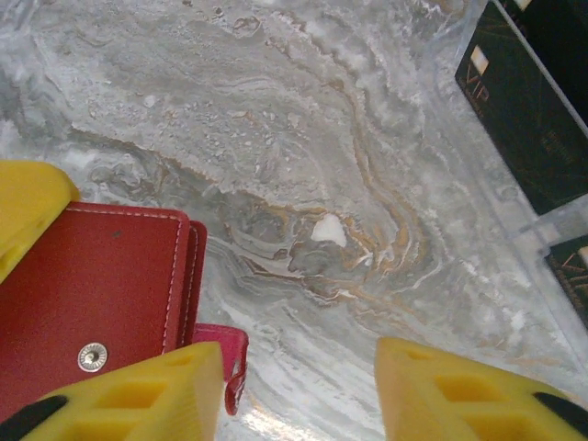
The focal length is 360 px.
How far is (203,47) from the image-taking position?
266mm

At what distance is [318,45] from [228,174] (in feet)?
0.335

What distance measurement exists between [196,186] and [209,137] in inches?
1.43

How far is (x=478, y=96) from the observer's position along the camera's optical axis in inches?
7.00

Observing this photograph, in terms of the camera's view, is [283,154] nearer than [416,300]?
No

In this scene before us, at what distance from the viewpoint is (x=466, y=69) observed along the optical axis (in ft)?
0.585

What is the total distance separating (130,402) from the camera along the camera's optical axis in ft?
0.238

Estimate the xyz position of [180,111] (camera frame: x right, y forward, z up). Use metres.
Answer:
(-0.085, 0.266, 0.081)

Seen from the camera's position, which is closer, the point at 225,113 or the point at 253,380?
the point at 253,380

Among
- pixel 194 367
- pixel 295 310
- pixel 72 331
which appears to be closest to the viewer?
pixel 194 367

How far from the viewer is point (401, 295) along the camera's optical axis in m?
0.192

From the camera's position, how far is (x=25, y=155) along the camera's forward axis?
12.89 inches

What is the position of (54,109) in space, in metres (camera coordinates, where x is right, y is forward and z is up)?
(-0.217, 0.321, 0.100)

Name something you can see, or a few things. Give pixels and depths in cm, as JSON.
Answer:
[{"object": "card holder", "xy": [92, 303], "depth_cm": 11.9}]

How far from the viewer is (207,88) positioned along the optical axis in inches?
10.21

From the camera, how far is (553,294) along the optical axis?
16.6 centimetres

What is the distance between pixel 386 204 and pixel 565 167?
8.3 centimetres

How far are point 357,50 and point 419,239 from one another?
12.1 centimetres
